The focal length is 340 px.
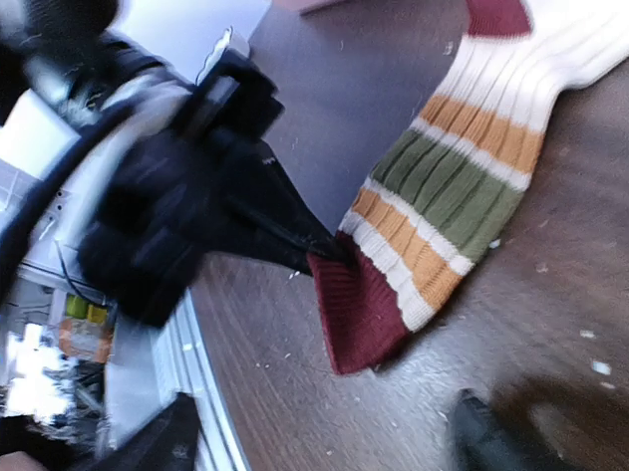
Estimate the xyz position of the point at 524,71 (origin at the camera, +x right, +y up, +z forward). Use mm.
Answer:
(92, 72, 115)

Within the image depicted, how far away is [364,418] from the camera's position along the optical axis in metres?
0.138

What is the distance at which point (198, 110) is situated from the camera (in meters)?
0.124

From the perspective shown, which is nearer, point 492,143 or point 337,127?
point 492,143

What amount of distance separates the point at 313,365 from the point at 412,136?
0.130 m

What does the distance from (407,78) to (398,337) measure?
0.146m

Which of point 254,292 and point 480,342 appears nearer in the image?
point 480,342

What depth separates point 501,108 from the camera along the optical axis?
122mm

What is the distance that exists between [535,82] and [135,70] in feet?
0.573

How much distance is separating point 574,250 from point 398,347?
81 mm

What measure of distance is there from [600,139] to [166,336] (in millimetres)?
436

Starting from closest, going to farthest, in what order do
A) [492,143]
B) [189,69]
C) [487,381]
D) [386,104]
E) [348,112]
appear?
[487,381] → [492,143] → [386,104] → [348,112] → [189,69]

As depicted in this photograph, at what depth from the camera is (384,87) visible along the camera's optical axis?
19.6 centimetres

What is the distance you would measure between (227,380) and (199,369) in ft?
0.191

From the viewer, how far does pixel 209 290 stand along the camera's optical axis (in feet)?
1.030

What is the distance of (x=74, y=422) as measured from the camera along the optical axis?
2275 millimetres

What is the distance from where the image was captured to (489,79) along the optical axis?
0.426 feet

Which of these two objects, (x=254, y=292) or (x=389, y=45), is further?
(x=254, y=292)

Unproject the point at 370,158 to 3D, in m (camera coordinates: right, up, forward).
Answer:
(0.032, 0.044, 0.188)

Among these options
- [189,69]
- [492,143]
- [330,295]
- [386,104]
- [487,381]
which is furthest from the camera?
[189,69]

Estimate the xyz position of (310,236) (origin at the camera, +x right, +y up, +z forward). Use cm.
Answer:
(-0.2, 0.0, 14.8)

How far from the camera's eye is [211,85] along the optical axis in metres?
0.123

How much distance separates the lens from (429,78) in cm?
16.8
